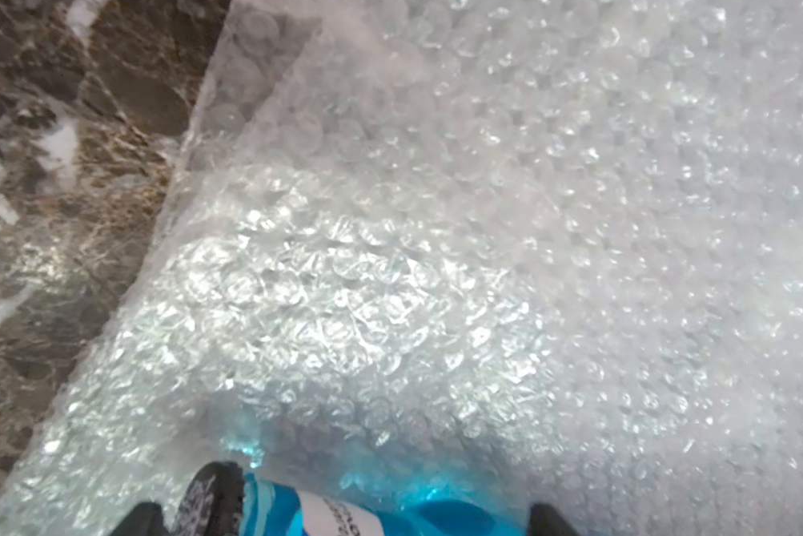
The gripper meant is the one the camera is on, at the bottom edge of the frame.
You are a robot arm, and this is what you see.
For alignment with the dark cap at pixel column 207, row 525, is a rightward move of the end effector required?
No.
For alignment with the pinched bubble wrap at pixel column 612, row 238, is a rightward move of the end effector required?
Yes.
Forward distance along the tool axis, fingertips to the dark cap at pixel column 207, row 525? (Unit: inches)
0.8 inches.
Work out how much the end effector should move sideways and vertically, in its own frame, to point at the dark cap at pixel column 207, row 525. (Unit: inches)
1.2 inches left, 1.0 inches down.
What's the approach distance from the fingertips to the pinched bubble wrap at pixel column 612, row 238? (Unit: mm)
83 millimeters.
